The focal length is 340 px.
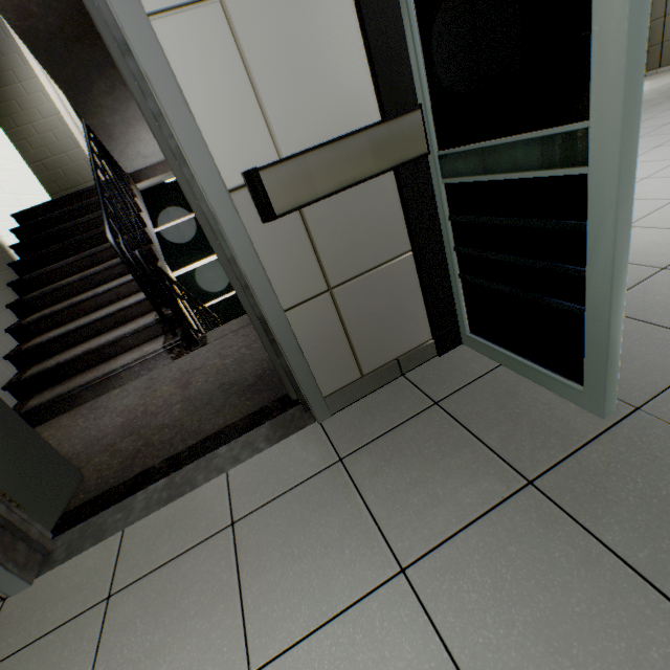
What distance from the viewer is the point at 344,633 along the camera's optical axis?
3.05 feet

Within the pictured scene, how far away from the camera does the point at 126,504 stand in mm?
1657

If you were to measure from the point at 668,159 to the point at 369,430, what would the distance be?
3971 mm

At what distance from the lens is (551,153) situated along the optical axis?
0.95 m

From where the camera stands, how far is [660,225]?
7.20 ft

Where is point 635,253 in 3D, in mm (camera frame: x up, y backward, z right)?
(488, -2014, 1809)

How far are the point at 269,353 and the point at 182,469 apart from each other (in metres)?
0.75

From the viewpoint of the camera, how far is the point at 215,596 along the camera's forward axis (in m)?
1.13

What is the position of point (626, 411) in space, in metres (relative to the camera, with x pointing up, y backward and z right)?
(-0.28, -1.20, 1.04)

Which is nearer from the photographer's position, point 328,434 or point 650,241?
point 328,434

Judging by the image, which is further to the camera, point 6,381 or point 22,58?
point 22,58

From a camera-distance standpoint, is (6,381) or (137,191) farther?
(137,191)

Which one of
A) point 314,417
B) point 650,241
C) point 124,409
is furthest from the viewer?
point 124,409

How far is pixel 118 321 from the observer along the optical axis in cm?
329

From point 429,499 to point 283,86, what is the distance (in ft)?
4.98

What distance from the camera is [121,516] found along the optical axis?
5.23 feet

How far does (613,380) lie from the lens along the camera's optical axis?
1.14 meters

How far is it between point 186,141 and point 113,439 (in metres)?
1.99

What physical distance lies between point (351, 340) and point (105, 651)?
4.62 feet

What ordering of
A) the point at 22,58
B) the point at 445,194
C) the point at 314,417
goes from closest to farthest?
the point at 445,194, the point at 314,417, the point at 22,58

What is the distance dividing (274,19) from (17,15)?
10.0 feet

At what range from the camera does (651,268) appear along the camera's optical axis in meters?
1.84

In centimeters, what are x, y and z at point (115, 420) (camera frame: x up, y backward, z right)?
(-62, -243, -159)
